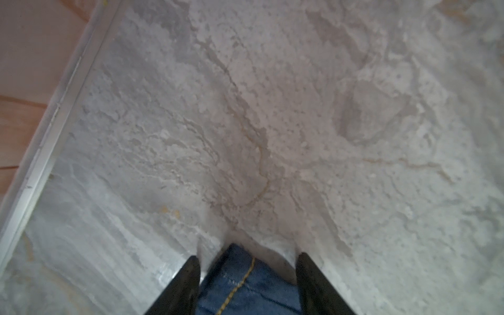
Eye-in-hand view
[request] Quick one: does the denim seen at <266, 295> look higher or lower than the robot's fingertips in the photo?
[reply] lower
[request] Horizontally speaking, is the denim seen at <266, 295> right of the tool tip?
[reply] yes
